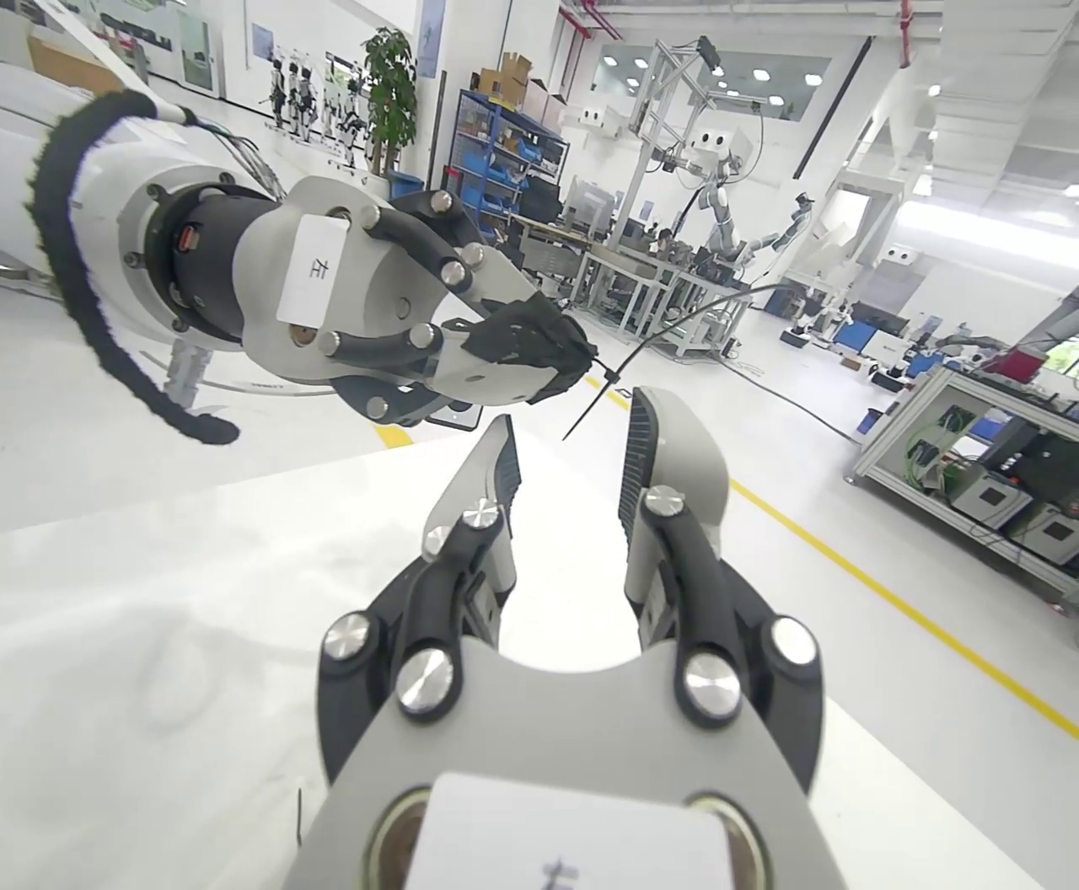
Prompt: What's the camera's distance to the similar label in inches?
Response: 1.6

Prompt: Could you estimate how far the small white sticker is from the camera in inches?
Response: 5.2

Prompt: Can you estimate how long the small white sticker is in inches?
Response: 1.5

